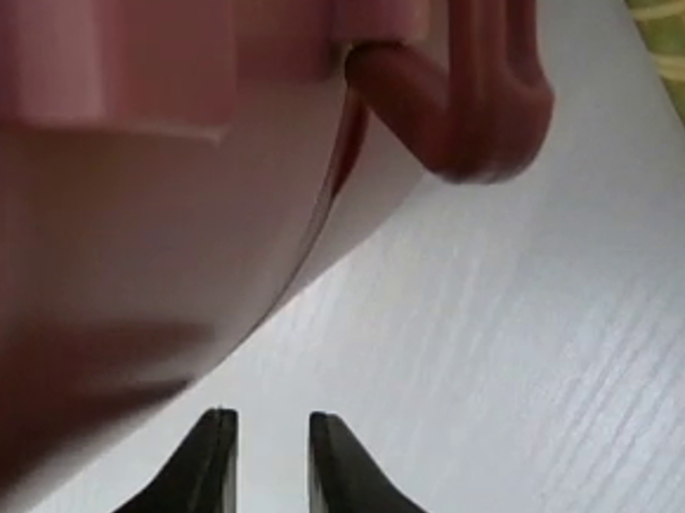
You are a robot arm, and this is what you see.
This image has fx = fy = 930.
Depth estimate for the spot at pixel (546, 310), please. The distance from the camera to the spot at pixel (546, 310) is 20.8 centimeters.
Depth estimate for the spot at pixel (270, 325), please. The distance from the camera to the spot at pixel (270, 325) is 23.4 centimeters.
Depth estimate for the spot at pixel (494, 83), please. The distance from the camera to the spot at pixel (494, 83) is 8.2 centimeters.
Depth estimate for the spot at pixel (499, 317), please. The distance from the camera to the spot at pixel (499, 317) is 21.3 centimeters.
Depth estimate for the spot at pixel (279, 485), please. The distance from the camera to the spot at pixel (279, 485) is 24.7 centimeters.
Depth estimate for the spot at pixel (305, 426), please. The distance from the camera to the spot at pixel (305, 426) is 23.9 centimeters.
